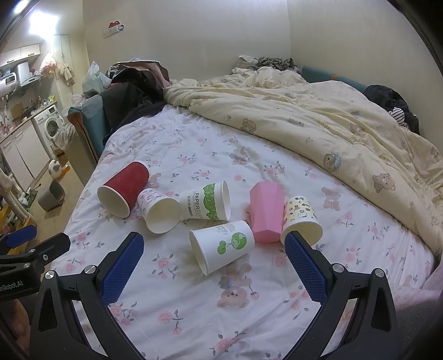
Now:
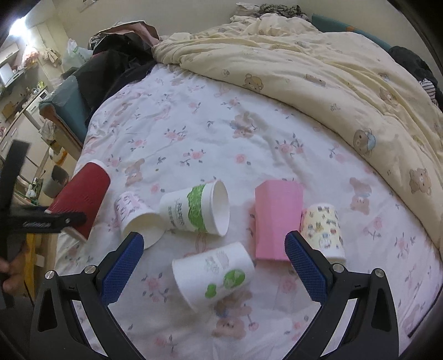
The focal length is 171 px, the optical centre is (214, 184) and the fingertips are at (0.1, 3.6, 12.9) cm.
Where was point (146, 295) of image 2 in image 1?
[155, 273]
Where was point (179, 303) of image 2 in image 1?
[187, 278]
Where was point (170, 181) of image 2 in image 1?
[183, 189]
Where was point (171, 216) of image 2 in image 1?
[189, 202]
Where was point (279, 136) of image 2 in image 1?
[267, 162]
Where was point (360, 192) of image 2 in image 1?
[331, 197]
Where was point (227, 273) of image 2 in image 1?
[234, 234]
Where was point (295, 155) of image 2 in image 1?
[278, 175]
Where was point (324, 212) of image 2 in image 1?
[300, 200]
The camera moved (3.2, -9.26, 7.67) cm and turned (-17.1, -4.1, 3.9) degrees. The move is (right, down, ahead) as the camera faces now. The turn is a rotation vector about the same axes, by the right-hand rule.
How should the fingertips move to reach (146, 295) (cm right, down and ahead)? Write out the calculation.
Same point in image 1: (155, 273)
Lens distortion: too large to triangulate
Estimated depth ≈ 19.9 cm
Right of the camera ≈ -10.1 cm
Down from the camera ≈ 16.6 cm
From the fingertips = (right, down, depth) - fingertips = (-10.1, 16.6, 19.9) - (0.1, 3.6, 12.9) = (-10.2, 13.0, 7.0) cm
Between the fingers? no
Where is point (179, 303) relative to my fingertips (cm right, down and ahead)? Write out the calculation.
Same point in image 1: (187, 278)
Lens distortion: too large to triangulate
Estimated depth ≈ 19.1 cm
Right of the camera ≈ -4.8 cm
Down from the camera ≈ 16.5 cm
From the fingertips = (right, down, depth) - fingertips = (-4.8, 16.5, 19.1) - (0.1, 3.6, 12.9) = (-4.9, 12.9, 6.2) cm
Between the fingers? no
